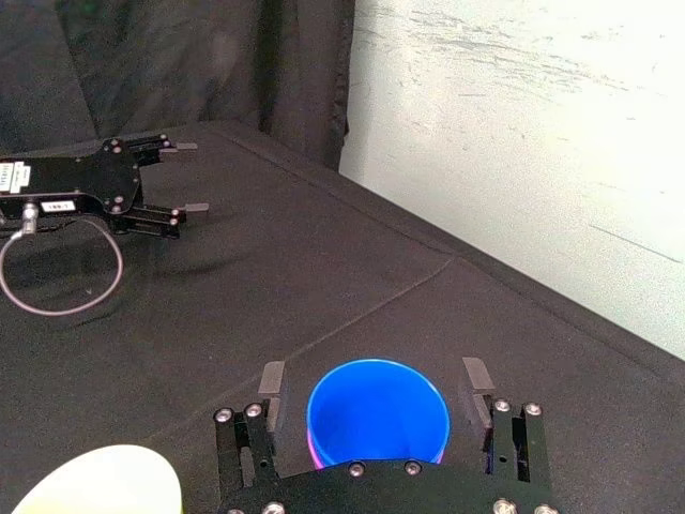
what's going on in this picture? a black robot gripper is positioned around a blue cup with a bit of pink under it on a dark cloth surface, with another robot arm off to the left and a pale rounded object in the bottom left corner.
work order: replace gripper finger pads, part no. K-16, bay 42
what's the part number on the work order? the part number is K-16.
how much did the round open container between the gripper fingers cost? can't tell from the photo
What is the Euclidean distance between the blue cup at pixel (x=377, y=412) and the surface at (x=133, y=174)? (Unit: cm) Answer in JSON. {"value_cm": 27.3}
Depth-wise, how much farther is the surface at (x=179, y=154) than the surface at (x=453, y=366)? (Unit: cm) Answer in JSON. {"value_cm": 5.2}
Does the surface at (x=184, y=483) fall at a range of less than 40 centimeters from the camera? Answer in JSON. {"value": true}
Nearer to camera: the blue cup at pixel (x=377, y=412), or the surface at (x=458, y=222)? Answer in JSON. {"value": "blue cup at pixel (x=377, y=412)"}
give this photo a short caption robot gripper around a blue cup
